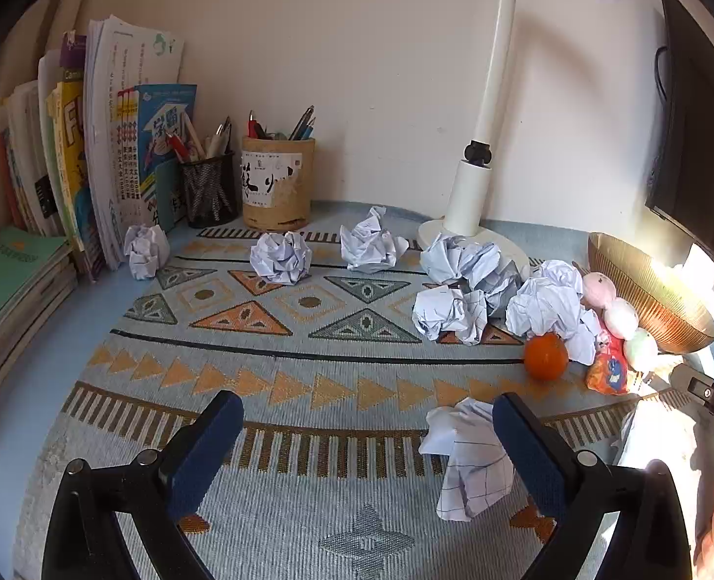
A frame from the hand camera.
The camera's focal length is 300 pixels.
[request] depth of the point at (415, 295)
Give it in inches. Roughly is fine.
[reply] 11 in.
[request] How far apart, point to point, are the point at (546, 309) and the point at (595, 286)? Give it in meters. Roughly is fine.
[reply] 0.07 m.
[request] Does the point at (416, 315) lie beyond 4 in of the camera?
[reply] Yes.
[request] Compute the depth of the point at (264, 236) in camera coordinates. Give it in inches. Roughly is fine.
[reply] 11 in.
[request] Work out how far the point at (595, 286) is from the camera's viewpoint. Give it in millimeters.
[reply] 210 mm.
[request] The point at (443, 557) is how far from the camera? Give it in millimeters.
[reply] 98 mm.
